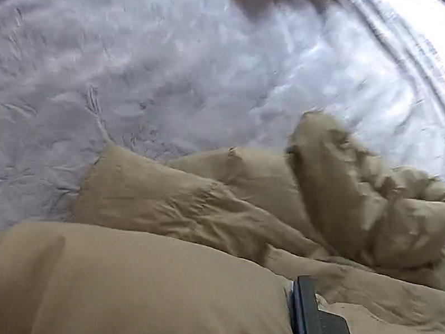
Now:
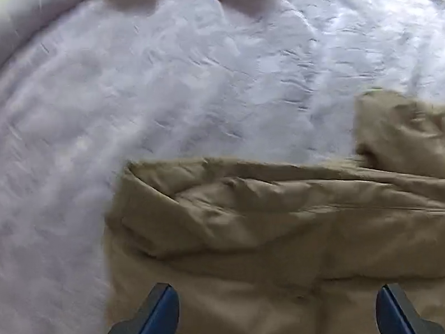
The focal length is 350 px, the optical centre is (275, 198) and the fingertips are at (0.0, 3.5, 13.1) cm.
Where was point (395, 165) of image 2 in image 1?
[313, 170]
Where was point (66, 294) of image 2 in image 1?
[15, 172]
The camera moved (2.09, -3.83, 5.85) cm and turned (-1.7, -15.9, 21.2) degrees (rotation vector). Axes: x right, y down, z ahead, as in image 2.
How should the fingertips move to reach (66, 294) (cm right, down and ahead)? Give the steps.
In image 1: (15, 172)
Lens distortion: too large to triangulate
Estimated depth ≈ 24.1 cm
Right of the camera ≈ -17.1 cm
Down from the camera ≈ 7.9 cm
Offset = (right, down, depth) - fingertips = (-17.1, 7.9, 24.1) - (0.0, 3.5, 13.1) = (-17.1, 4.4, 11.0) cm
If I closed now, would that point be between the fingertips? no
